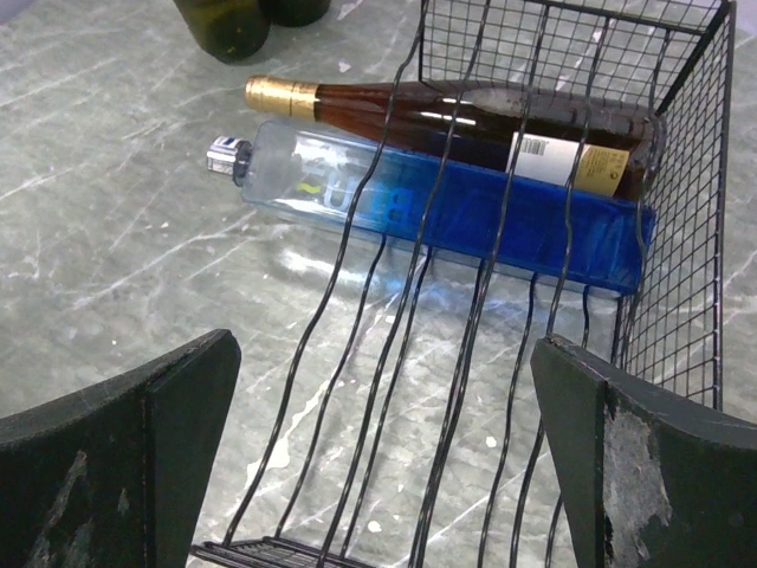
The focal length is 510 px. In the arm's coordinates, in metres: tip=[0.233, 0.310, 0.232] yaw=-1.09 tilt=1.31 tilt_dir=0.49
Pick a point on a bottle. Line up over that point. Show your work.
Bottle: pixel (348, 107)
Going straight down, the gripper lands at: (402, 448)
Gap right in the image ≈ -0.042 m
Gap up in the image ≈ 0.248 m
Image right, in the arm's axes = (cos(yaw), sin(yaw)) = (cos(-1.09), sin(-1.09)) = (0.462, -0.887)
Image up, in the arm's axes = (-sin(yaw), cos(yaw)) = (0.887, 0.462)
Move = gap right × image right + gap up × image up = -0.042 × (0.462, -0.887) + 0.248 × (0.887, 0.462) = (0.201, 0.152) m
Goal = tip + move = (0.233, 0.310) + (0.201, 0.152) = (0.434, 0.462) m
Distance to move = √(0.201² + 0.152²) = 0.252 m
Already lined up (within 0.02 m)? 0.252 ≥ 0.02, so no
